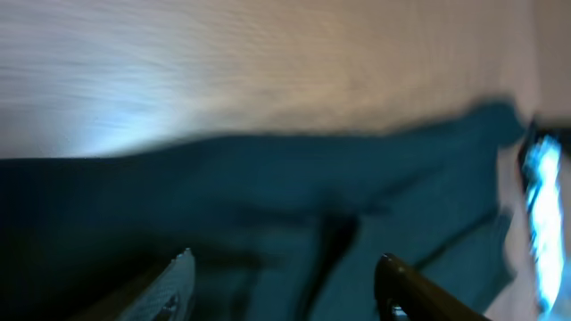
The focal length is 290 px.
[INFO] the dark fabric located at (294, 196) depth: 19.5 centimeters
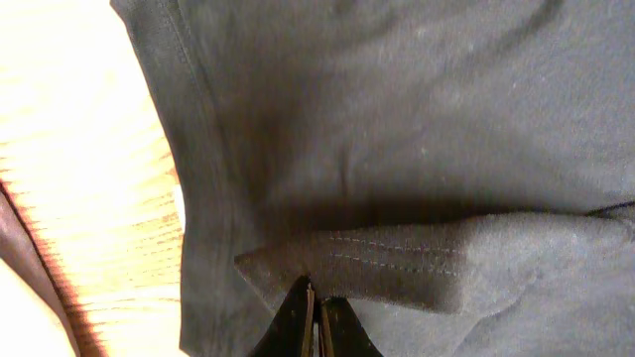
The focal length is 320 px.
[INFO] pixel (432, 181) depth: 17.3 centimeters
